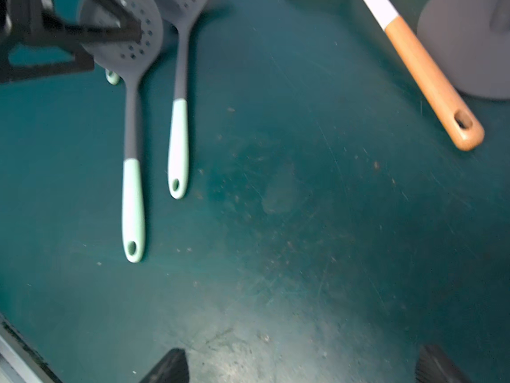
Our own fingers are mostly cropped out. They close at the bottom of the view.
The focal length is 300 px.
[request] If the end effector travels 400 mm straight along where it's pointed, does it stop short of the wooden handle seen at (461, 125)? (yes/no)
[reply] no
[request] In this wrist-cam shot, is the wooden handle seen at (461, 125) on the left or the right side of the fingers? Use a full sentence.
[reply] To reach the wooden handle seen at (461, 125), the hand has to go right.
